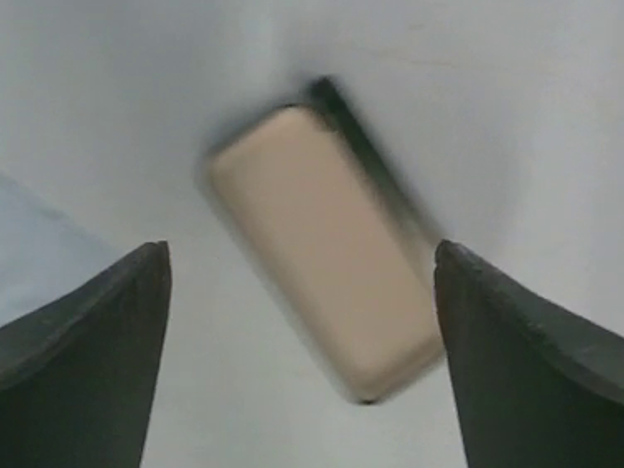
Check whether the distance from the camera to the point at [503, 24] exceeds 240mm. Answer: yes
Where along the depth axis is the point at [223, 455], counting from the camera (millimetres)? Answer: about 377mm
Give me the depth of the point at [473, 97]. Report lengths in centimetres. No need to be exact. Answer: about 36cm
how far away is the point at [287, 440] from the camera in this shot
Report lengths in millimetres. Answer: about 378mm
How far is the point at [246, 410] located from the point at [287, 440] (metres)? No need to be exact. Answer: about 0.03m
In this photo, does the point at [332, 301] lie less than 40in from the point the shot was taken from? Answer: yes
